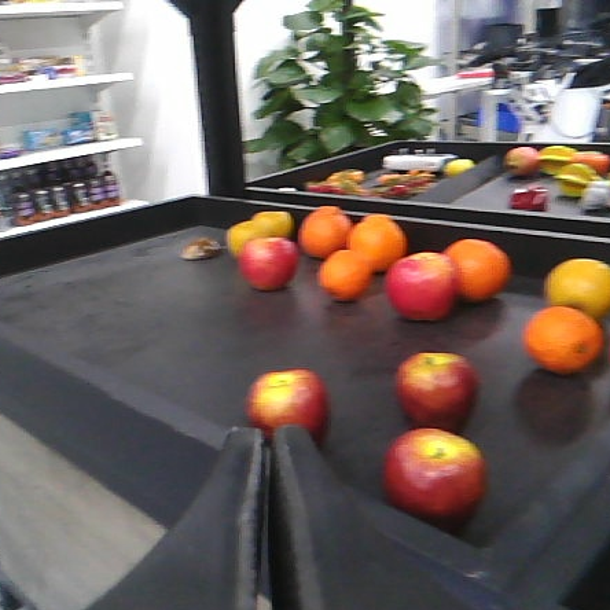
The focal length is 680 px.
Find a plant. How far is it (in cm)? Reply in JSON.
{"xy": [342, 92], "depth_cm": 288.1}
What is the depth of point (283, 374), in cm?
62.3
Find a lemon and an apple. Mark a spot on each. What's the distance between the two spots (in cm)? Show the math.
Lemon: at (587, 285), depth ≈ 83.2 cm
Apple: at (437, 383), depth ≈ 60.4 cm
Gap across the image ≈ 25.9 cm
Depth gap = 83.2 - 60.4 = 22.8 cm
Distance = √(gap across the image² + depth gap²) = √(25.9² + 22.8²) = 34.5 cm
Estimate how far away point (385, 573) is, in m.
0.07
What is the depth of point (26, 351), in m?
0.76
